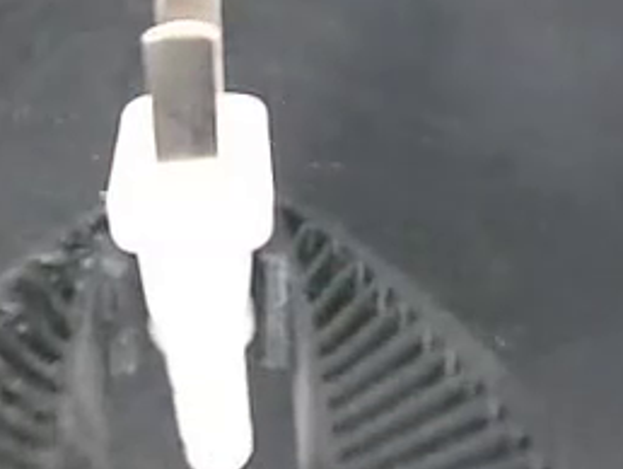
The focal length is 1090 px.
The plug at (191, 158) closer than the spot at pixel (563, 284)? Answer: yes
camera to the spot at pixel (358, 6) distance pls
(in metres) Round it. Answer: roughly 0.15 m
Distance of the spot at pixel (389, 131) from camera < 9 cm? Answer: no
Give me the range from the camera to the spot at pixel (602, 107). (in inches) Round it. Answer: roughly 6 in
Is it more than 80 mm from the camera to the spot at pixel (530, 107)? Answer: yes
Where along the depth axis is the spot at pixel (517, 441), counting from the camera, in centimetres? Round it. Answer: roughly 9 cm
